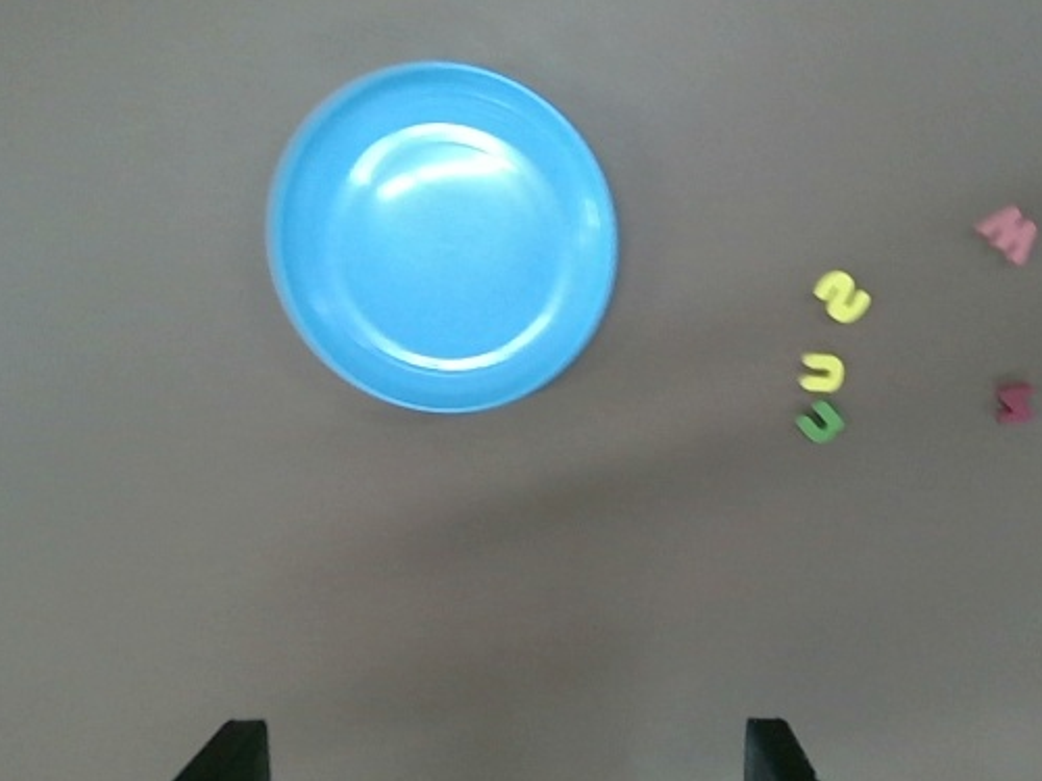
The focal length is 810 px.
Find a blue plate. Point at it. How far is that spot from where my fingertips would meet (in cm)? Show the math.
Where the fingertips would meet: at (509, 737), depth ≈ 16.4 cm
Blue plate: at (440, 213), depth ≈ 47.6 cm
Forward = object depth − fingertip depth = 47.6 − 16.4 = 31.2 cm
Right of the fingertips ≈ -6.0 cm
Down from the fingertips ≈ -19.1 cm
Total distance = √(forward² + right² + down²) = √(31.2² + (-6.0)² + (-19.1)²) = 37.1 cm
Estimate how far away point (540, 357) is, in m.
0.492
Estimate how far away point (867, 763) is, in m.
0.597
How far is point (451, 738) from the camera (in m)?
0.579
